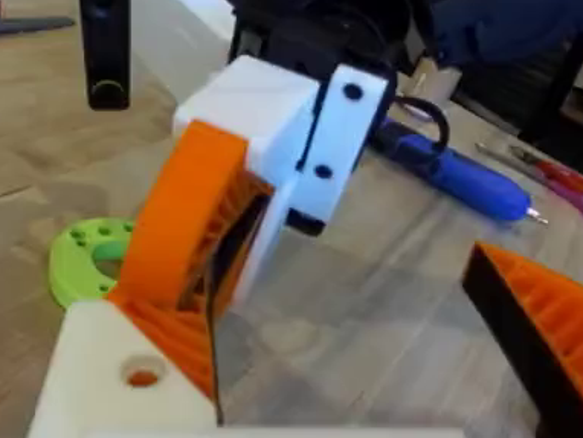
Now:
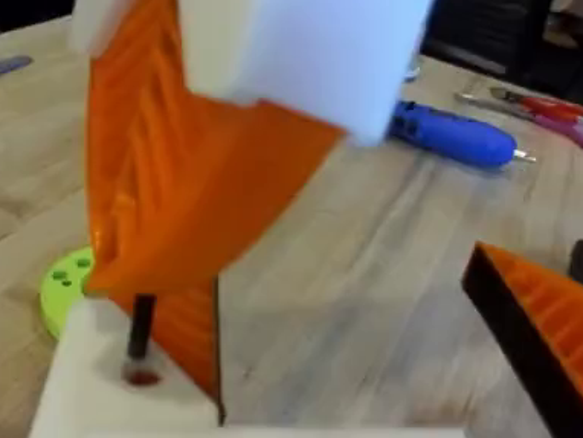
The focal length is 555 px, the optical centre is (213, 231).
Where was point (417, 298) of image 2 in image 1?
[417, 329]
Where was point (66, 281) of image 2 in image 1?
[81, 241]
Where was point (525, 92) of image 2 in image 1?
[542, 156]
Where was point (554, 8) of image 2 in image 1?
[577, 83]
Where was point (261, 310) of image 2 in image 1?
[268, 311]
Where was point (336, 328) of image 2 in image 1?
[337, 343]
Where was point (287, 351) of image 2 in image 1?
[288, 355]
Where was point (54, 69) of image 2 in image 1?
hidden
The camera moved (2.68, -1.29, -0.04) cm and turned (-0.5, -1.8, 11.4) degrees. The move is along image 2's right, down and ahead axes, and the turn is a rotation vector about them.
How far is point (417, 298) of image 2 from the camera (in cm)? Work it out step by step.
Same point in image 1: (417, 329)
Lens distortion: small
Corrected for the turn = (417, 329) rotated by (0.5, 1.8, -11.4) degrees = (452, 281)
Disparity in x = 452 - 417 = 35 px
Pixels from centre = 452 - 213 = 239 px
Depth = (focal length × move right - pixels from centre × move ahead) / disparity = (555 × 2.68 - 239 × (-0.04)) / 35 = (1487.4 - (-9.56)) / 35 = 1496.96 / 35 = 42.8 cm
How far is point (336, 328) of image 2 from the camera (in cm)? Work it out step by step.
Same point in image 1: (337, 343)
Lens distortion: small
Corrected for the turn = (337, 343) rotated by (0.5, 1.8, -11.4) degrees = (375, 310)
Disparity in x = 375 - 336 = 39 px
Pixels from centre = 375 - 213 = 162 px
Depth = (focal length × move right - pixels from centre × move ahead) / disparity = (555 × 2.68 - 162 × (-0.04)) / 39 = (1487.4 - (-6.48)) / 39 = 1493.88 / 39 = 38.3 cm
